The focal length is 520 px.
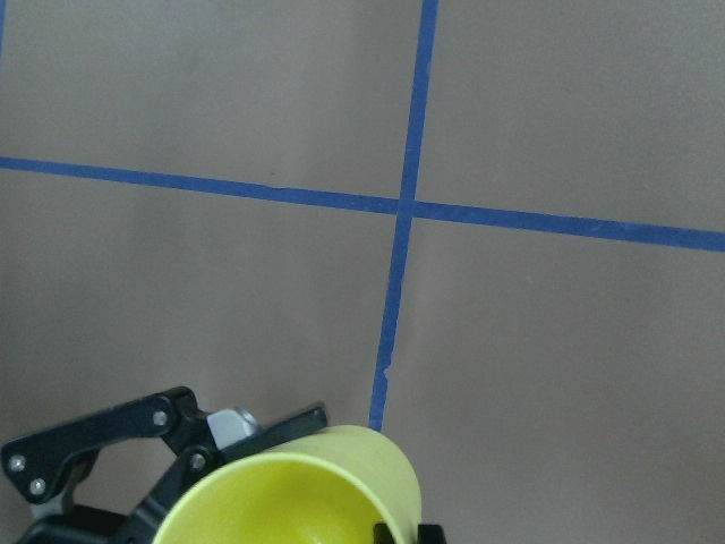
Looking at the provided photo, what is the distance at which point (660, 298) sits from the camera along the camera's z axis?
27.5cm

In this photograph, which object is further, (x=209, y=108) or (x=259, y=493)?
(x=209, y=108)

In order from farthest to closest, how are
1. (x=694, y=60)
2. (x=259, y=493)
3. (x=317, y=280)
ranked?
(x=317, y=280), (x=694, y=60), (x=259, y=493)

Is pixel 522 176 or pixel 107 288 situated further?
pixel 107 288

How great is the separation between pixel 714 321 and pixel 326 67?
27.1 cm

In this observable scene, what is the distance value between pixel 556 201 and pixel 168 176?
0.911 ft

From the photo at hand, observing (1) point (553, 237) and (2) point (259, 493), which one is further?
(1) point (553, 237)

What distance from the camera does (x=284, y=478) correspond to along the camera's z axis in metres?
0.200

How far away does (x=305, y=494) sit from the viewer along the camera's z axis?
0.208m

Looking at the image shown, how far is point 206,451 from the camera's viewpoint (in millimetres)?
188

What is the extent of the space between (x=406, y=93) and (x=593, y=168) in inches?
4.70

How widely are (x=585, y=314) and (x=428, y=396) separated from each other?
10.4 centimetres

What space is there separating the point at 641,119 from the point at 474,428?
19.7 cm

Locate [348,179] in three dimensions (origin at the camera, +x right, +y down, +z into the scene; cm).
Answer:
(-0.9, -5.9, 34.1)

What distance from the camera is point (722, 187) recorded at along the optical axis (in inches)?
10.38

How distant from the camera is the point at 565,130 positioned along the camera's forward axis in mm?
291

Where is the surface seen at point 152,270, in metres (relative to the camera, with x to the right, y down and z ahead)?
(-0.163, 0.000, 0.404)

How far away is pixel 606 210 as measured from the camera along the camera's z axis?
0.284 metres

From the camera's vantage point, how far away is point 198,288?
1.272 ft

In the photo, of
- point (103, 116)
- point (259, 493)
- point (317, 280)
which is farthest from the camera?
point (103, 116)

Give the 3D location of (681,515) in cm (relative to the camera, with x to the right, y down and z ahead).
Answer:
(16.8, 12.9, 27.3)

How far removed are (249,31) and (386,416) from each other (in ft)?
0.919

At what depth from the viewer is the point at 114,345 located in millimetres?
419
